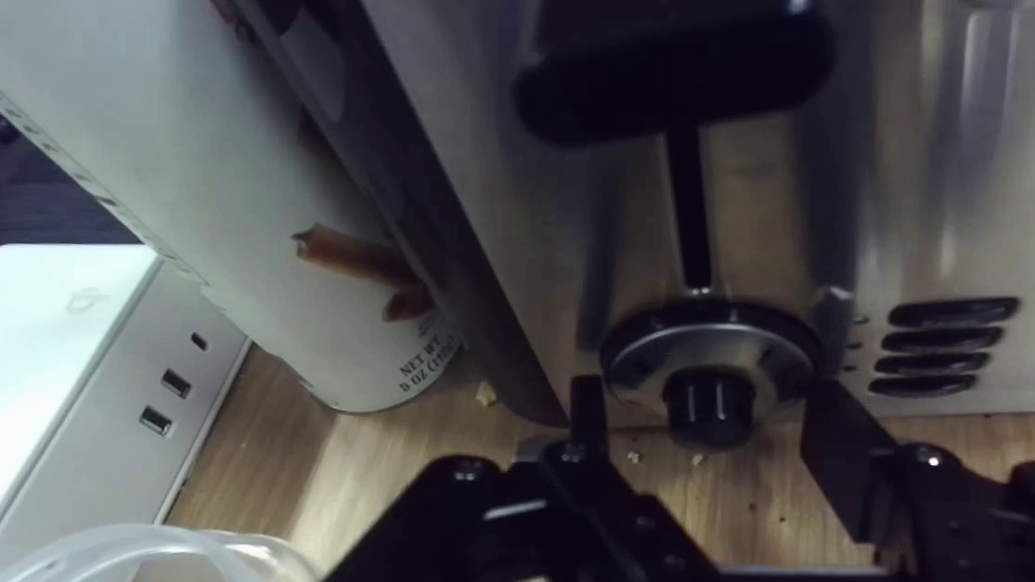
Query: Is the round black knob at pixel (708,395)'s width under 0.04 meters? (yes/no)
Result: Yes
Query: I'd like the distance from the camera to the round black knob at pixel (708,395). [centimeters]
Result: 15.1 centimeters
